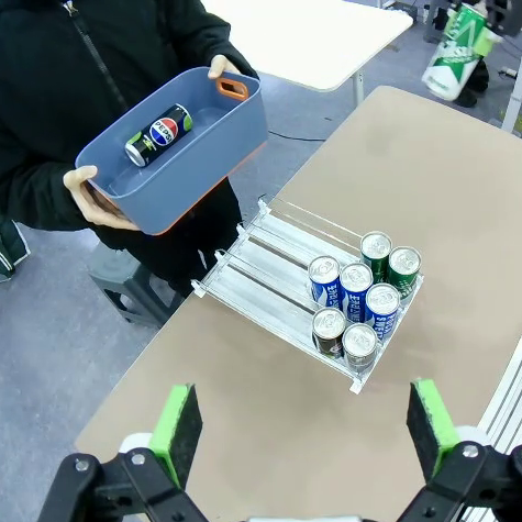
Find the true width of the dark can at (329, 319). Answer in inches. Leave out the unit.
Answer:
1.8
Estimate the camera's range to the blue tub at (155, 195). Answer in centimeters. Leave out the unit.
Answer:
52.8
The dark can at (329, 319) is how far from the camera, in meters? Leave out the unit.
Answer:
0.593
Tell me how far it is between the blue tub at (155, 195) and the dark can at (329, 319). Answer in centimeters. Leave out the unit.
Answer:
31.4
